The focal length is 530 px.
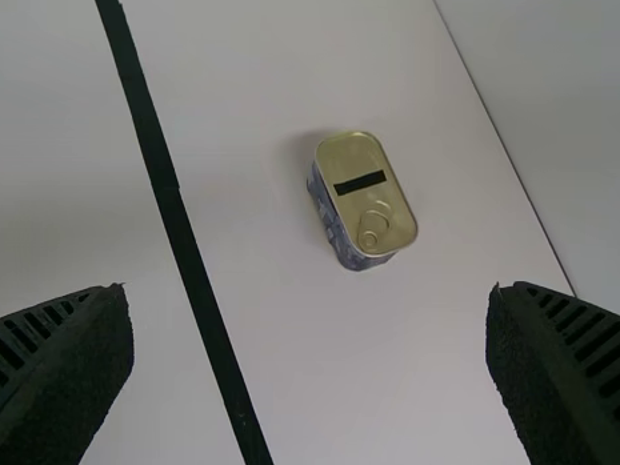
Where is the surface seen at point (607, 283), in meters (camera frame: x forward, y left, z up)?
(0.425, -0.253, -0.043)

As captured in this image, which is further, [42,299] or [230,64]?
[230,64]

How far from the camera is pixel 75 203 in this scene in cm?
39.4

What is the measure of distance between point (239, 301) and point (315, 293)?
0.06 metres

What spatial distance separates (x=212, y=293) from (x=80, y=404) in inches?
11.75

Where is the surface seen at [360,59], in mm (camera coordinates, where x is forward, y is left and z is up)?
(500, -48, 163)

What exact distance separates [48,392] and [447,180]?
1.406 ft

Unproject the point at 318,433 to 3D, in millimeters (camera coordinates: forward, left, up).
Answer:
(368, -6, -144)

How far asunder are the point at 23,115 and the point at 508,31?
40.7 centimetres

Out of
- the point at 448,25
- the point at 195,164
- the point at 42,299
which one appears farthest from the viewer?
the point at 448,25

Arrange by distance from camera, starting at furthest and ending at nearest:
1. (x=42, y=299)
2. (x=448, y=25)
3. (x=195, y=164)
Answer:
(x=448, y=25)
(x=195, y=164)
(x=42, y=299)

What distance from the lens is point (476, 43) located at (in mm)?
508

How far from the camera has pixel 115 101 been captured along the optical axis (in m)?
0.43

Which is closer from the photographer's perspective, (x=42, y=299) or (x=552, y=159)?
(x=42, y=299)

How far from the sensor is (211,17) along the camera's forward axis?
480 millimetres

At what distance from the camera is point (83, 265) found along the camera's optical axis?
0.38m

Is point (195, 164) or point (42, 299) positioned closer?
point (42, 299)

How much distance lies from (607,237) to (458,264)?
12.4 cm

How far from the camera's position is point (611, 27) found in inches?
14.63

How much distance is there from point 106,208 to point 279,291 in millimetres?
141

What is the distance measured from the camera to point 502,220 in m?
0.47

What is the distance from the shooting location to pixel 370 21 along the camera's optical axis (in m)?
0.52

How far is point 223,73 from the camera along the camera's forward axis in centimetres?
46.2
